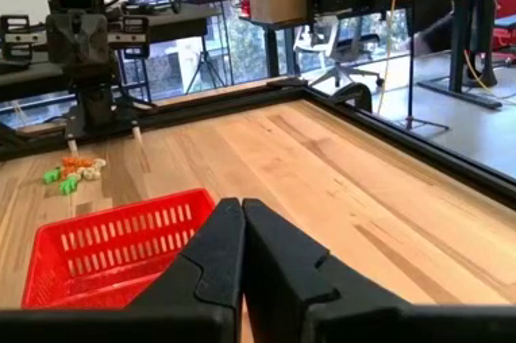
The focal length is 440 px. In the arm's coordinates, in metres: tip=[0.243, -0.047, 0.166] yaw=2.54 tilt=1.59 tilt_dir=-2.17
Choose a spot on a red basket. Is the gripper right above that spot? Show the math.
Red basket: pixel (107, 250)
Spot straight below the gripper: below the image
Offset right in the image ≈ -0.121 m
Offset up in the image ≈ 0.241 m
Image right, in the arm's axes = (cos(yaw), sin(yaw)) = (cos(2.54), sin(2.54)) = (-0.824, 0.566)
Image up, in the arm's axes = (-sin(yaw), cos(yaw)) = (-0.566, -0.824)
Move = offset right × image right + offset up × image up = -0.121 × (-0.824, 0.566) + 0.241 × (-0.566, -0.824) = (-0.037, -0.267) m
Target = tip + move = (0.243, -0.047) + (-0.037, -0.267) = (0.206, -0.314) m
Distance to move = √((-0.037)² + (-0.267)²) = 0.270 m
Lined up (within 0.02 m)? 0.270 ≥ 0.02, so no
